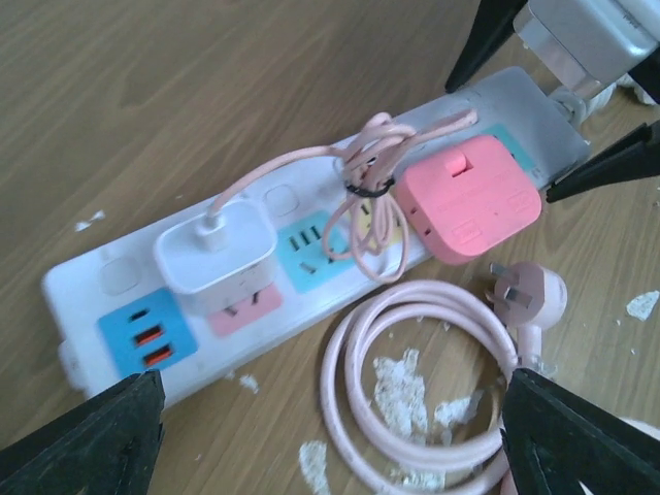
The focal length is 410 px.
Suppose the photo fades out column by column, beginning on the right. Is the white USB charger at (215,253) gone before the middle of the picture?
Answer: No
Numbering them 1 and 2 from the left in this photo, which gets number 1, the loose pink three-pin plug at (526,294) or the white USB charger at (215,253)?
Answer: The white USB charger
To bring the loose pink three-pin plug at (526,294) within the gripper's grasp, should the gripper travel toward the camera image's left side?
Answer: No
